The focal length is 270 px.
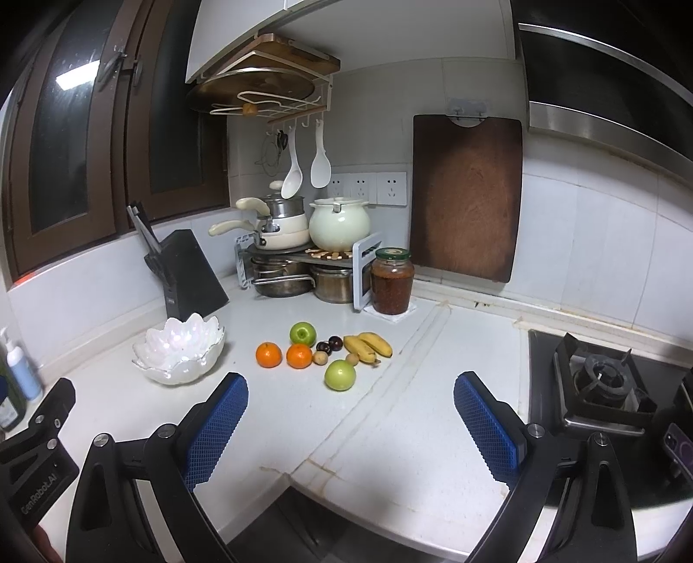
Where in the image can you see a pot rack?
[367,273]

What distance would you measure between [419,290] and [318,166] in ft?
1.40

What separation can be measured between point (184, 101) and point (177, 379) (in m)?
0.77

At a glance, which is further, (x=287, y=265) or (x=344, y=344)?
(x=287, y=265)

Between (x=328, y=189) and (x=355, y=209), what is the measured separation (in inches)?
7.55

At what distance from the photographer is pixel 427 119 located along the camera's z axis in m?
0.51

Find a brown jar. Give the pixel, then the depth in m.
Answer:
(392, 282), 0.581 m

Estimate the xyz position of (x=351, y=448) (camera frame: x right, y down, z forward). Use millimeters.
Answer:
(1, 190, 298)

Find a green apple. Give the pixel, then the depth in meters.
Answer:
(302,334), 0.488 meters

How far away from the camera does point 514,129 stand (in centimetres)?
41.5

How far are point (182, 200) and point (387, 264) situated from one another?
62.1 centimetres

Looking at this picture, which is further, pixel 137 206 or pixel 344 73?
pixel 344 73

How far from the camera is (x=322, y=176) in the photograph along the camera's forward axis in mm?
631

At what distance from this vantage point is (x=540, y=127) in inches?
13.70

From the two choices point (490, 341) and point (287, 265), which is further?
point (287, 265)

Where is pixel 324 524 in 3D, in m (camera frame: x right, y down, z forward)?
(-0.032, 0.273, 0.234)

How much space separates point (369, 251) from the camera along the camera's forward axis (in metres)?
0.66

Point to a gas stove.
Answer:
[607,386]

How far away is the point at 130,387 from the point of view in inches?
14.02

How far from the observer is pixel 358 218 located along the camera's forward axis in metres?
0.62

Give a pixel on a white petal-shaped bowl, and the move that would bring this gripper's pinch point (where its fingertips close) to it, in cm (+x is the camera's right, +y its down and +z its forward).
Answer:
(180, 353), offset (-35.3, 8.0, 33.5)

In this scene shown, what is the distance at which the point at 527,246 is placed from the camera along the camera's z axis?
518 millimetres
